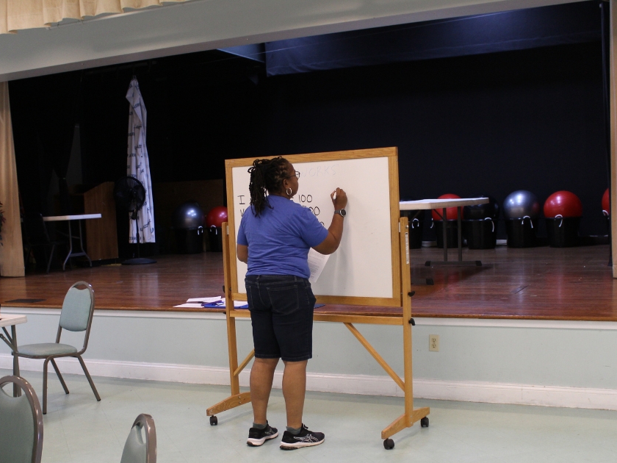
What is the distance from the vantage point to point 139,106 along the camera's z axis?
333 inches

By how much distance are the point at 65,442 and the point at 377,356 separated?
1670 mm

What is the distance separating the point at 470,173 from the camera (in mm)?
9714

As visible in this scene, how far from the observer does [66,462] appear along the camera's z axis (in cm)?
304

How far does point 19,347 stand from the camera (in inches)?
158

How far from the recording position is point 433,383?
152 inches

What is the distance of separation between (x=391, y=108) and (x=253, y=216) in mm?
7362

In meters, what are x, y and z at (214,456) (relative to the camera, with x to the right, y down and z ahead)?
(-0.45, 1.06, 3.07)

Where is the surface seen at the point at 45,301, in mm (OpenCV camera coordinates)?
(-2135, 571, 5214)

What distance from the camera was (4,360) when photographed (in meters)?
5.08

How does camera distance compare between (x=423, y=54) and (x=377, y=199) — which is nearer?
(x=377, y=199)

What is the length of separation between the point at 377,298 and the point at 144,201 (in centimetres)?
564

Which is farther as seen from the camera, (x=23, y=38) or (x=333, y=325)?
(x=23, y=38)

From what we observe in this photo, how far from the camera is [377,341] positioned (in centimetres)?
396

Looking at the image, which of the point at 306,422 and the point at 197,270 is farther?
the point at 197,270

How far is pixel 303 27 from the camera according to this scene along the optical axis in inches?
220

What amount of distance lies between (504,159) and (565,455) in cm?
703

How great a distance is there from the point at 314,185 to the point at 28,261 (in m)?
6.56

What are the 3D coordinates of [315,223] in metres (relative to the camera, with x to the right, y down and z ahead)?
(0.03, -0.04, 3.05)

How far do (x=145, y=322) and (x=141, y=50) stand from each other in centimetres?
284

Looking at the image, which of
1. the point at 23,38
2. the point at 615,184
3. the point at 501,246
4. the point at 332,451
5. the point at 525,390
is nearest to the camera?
the point at 332,451

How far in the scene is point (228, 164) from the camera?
3652 mm

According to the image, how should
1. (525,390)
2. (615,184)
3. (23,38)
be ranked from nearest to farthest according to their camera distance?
(525,390) < (615,184) < (23,38)
